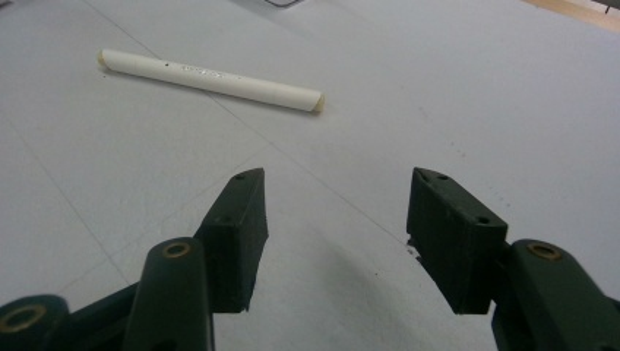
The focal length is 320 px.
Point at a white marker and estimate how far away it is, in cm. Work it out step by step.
Pixel: (211, 79)
Opposite edges: (99, 58), (324, 103)
Size in pixels = √((324 - 99)² + (103 - 58)²) = 229 px
True size ≈ 14.5 cm
Distance = focal length × true size / size in pixels = 320 × 14.5 / 229 = 20.3 cm
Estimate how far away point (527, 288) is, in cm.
5.8
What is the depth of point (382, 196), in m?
0.16
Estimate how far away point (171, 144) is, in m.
0.17
